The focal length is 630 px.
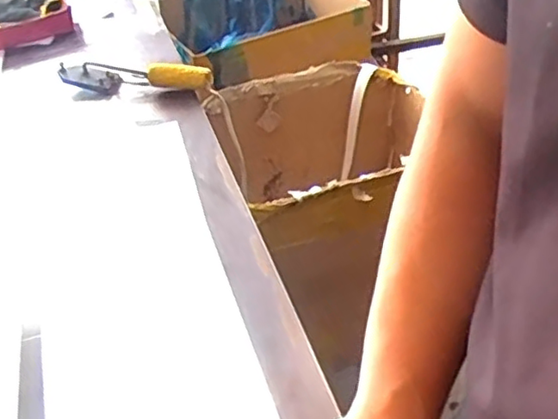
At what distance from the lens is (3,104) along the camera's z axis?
1206 millimetres

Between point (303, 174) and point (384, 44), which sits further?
point (384, 44)

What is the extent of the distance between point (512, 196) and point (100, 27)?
1.11 m

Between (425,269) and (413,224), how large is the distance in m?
0.03

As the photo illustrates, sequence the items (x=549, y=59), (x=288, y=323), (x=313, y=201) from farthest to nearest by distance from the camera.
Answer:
1. (x=313, y=201)
2. (x=288, y=323)
3. (x=549, y=59)

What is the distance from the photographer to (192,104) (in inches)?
40.60

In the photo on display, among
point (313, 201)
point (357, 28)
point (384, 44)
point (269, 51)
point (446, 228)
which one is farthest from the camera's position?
point (384, 44)

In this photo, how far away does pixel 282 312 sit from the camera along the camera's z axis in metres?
0.66

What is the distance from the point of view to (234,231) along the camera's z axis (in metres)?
0.78

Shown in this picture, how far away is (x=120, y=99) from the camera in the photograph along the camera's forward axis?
1050 mm

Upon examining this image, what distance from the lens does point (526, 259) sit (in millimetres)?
306

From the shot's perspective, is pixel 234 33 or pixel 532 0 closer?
pixel 532 0

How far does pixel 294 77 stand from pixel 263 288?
2.869ft

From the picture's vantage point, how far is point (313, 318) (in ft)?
4.14

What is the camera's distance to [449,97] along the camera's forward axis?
389mm

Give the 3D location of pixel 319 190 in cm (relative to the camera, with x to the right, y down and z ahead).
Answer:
(7.5, -3.5, 117.0)

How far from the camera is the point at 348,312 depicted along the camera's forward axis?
129.0cm

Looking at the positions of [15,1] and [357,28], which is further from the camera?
[357,28]

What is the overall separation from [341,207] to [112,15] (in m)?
0.60

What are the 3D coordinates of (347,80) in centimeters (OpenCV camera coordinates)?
(16.4, -31.0, 152.7)

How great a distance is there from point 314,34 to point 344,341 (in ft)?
2.65

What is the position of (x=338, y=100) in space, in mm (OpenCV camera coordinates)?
(148, -272, 1578)

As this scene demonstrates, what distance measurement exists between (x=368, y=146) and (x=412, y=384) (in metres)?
1.24
